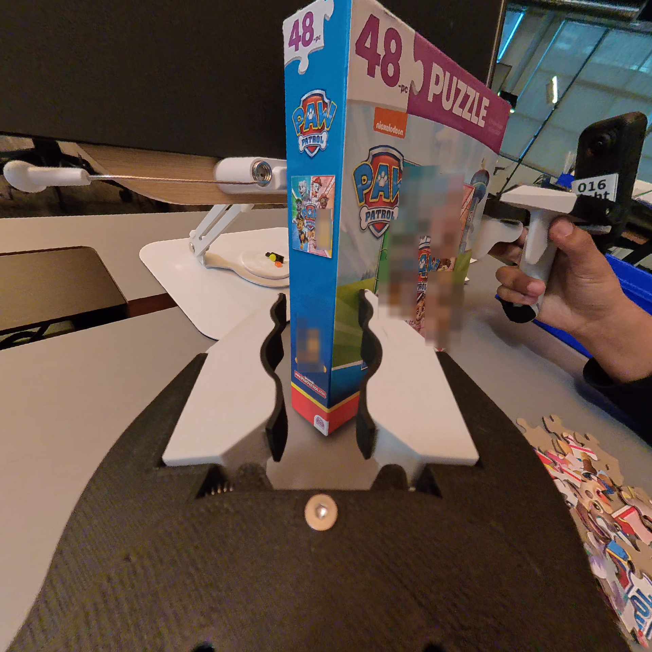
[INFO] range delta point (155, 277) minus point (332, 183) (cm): 14.4
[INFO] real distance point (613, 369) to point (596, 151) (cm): 22.3
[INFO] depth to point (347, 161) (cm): 11.4
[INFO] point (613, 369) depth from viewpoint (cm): 29.3
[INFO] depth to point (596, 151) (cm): 26.7
